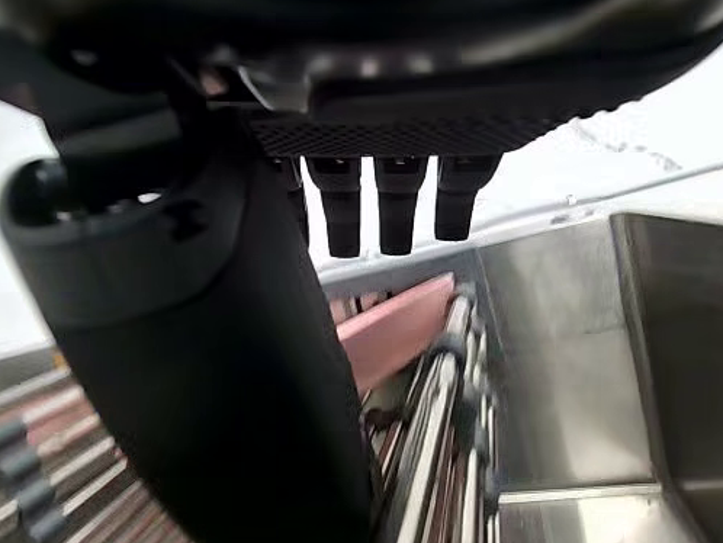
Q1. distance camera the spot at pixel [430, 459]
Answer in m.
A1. 0.10 m

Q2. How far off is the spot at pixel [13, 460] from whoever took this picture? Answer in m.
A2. 0.21 m

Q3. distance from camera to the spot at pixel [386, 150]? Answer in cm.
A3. 8 cm

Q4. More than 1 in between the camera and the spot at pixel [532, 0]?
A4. Yep

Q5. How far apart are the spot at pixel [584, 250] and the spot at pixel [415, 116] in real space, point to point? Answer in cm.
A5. 25 cm

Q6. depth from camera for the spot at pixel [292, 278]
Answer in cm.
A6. 6 cm

